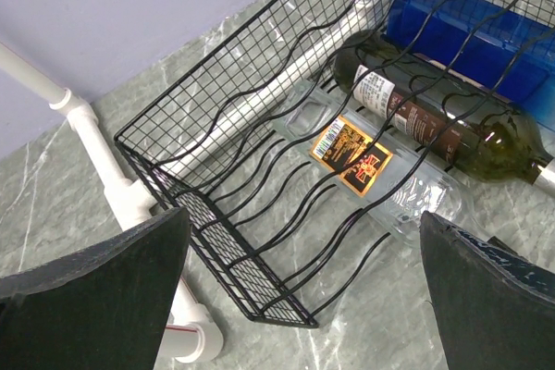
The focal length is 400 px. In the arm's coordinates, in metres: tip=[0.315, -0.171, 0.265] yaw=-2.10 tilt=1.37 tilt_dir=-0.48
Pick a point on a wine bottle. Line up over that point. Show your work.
Wine bottle: pixel (488, 144)
Where the gripper would land: (376, 315)
Error right in the image ~ 0.108 m
Error up in the image ~ 0.120 m
Image right, in the arm's axes = (cos(yaw), sin(yaw)) = (cos(-2.10), sin(-2.10)) = (-0.505, -0.863)
Image up, in the arm's axes = (-sin(yaw), cos(yaw)) = (0.863, -0.505)
Move = error right * image right + error up * image up = 0.108 * (-0.505, -0.863) + 0.120 * (0.863, -0.505) = (0.049, -0.154) m
Goal = tip + move = (0.315, -0.171) + (0.049, -0.154) = (0.364, -0.325) m
Length of the move = sqrt(0.049**2 + (-0.154)**2) = 0.162 m
Lined up before moving (within 0.02 m)? 0.162 >= 0.02, so no
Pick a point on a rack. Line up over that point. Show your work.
Rack: pixel (199, 142)
Where the gripper would land: (376, 315)
Error right in the image ~ -0.173 m
Error up in the image ~ 0.170 m
Image right, in the arm's axes = (cos(yaw), sin(yaw)) = (cos(-2.10), sin(-2.10)) = (-0.505, -0.863)
Image up, in the arm's axes = (-sin(yaw), cos(yaw)) = (0.863, -0.505)
Move = error right * image right + error up * image up = -0.173 * (-0.505, -0.863) + 0.170 * (0.863, -0.505) = (0.234, 0.063) m
Goal = tip + move = (0.315, -0.171) + (0.234, 0.063) = (0.549, -0.108) m
Length of the move = sqrt(0.234**2 + 0.063**2) = 0.242 m
Lined up before moving (within 0.02 m)? 0.242 >= 0.02, so no
